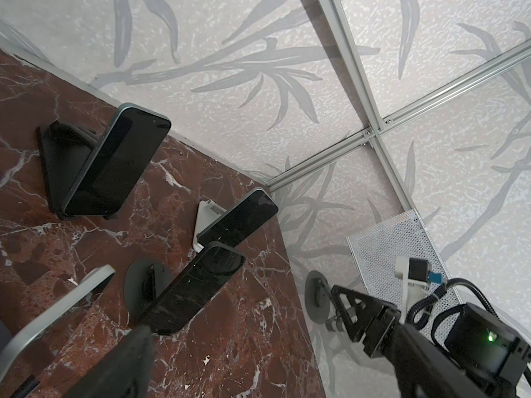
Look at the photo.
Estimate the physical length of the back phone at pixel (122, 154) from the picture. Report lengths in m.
It comes to about 0.146 m.
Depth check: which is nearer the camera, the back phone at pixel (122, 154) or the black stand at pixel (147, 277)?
The back phone is the nearer one.
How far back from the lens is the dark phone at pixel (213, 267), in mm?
That's 361 mm.
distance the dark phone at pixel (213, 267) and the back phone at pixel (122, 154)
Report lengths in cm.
Roughly 16.6 cm.
